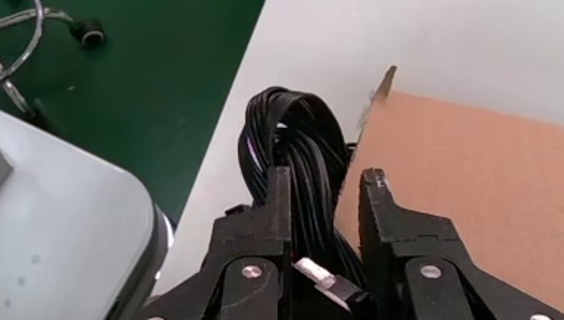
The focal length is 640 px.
Question: depth check: the point at (78,307) vs the point at (448,31), which is farther
Answer: The point at (78,307).

Question: Estimate how far from the lens the point at (127,270) is. Measure in cm.
Answer: 100.1 cm.

Question: What is the distance between the point at (448,31) and the point at (127,270), measured point to point, in cm?
Answer: 67.1 cm.

Question: 30 cm: is the point at (466,94) farther than that from the camera? Return a boolean.
Answer: True

